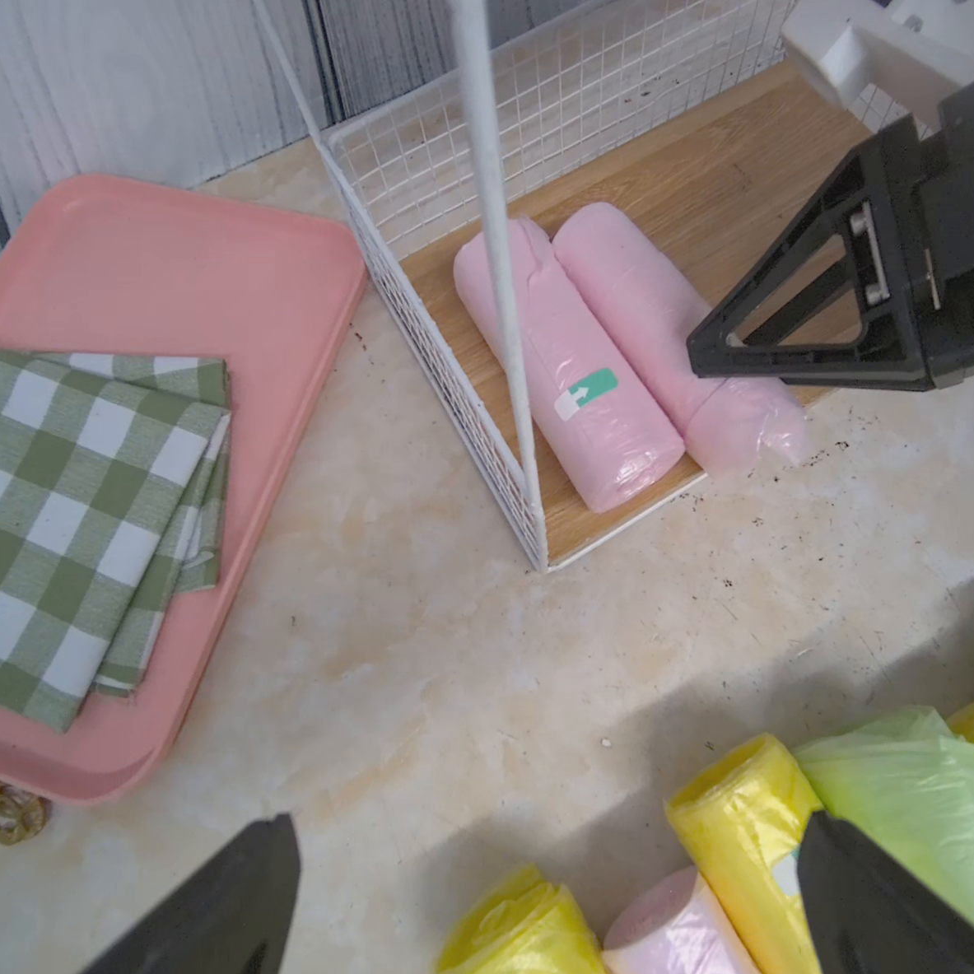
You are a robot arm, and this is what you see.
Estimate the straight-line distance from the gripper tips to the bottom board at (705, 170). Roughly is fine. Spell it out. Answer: Thirty-five centimetres
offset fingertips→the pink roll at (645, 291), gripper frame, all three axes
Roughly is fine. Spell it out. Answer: Five centimetres right, six centimetres up and twenty centimetres forward
